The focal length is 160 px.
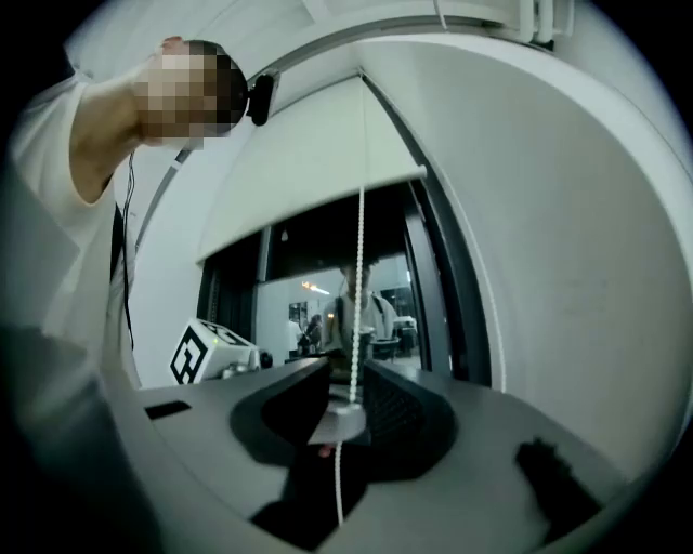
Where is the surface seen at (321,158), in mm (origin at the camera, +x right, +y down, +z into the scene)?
(-73, -311, 373)

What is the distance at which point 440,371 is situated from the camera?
0.726 feet

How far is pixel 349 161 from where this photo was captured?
1.094 feet

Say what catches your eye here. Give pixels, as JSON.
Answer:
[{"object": "roller blind", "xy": [315, 174]}, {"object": "small white connector", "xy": [344, 417]}]

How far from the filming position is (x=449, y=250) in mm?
229

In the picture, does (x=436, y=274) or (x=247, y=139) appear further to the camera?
(x=247, y=139)

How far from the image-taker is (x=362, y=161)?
320mm

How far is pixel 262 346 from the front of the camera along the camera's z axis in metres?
0.549

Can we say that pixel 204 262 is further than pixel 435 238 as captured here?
Yes

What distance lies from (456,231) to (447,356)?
202mm

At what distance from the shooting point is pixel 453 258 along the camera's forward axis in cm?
22.5

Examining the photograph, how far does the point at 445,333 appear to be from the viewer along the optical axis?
233 mm

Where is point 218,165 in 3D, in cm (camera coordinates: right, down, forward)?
(-60.3, -51.6, 54.8)

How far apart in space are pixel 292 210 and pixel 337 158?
17.2cm

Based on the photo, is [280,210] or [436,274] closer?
[436,274]

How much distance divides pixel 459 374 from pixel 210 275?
759 millimetres

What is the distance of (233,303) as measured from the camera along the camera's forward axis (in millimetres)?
548

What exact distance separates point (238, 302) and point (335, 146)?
2.077 feet
